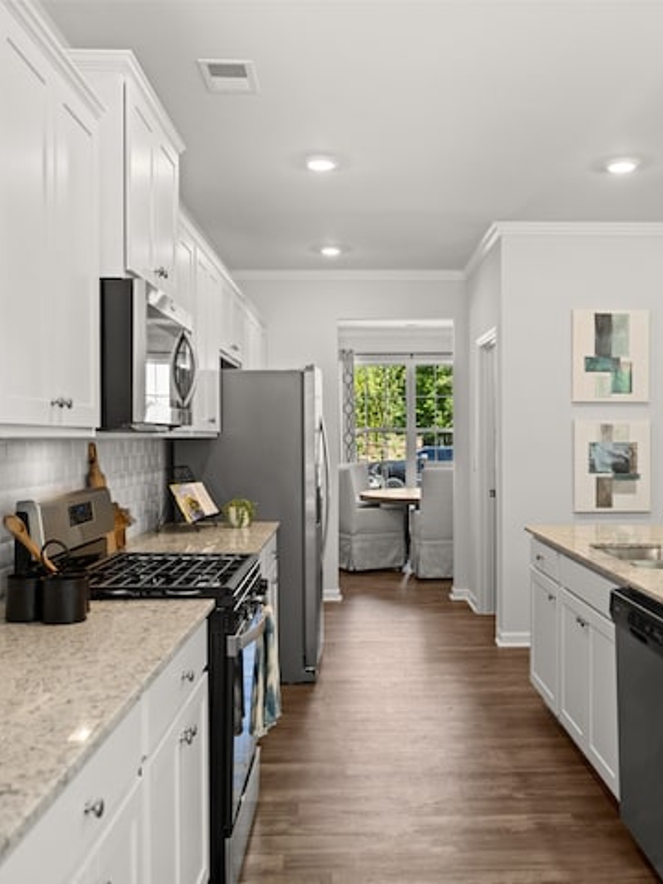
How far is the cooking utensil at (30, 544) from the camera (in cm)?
215.8
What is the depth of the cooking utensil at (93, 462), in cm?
316.2
